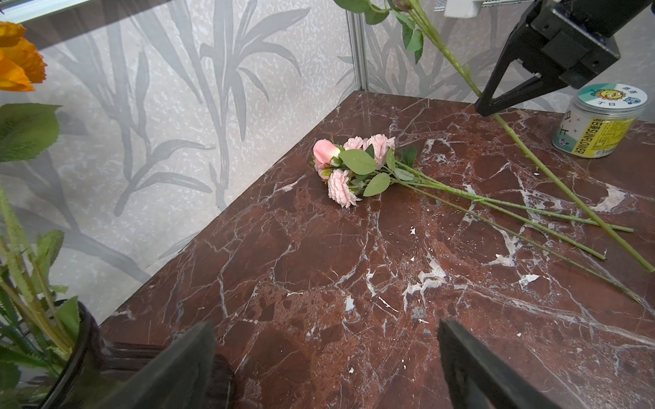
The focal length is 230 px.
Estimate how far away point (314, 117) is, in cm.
71.4
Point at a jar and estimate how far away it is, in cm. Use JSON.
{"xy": [594, 138], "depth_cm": 37.9}
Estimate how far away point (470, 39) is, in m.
0.57
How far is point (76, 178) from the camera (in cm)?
36.5
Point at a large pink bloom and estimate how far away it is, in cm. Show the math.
Location: (339, 193)
Edge pixels: (333, 171), (346, 208)
Size in the image = √((346 - 333)² + (208 - 171)²) = 39 px
Real size ≈ 7.2 cm
Depth = focal length · real size / size in the image = 230 · 7.2 / 39 = 42.5 cm
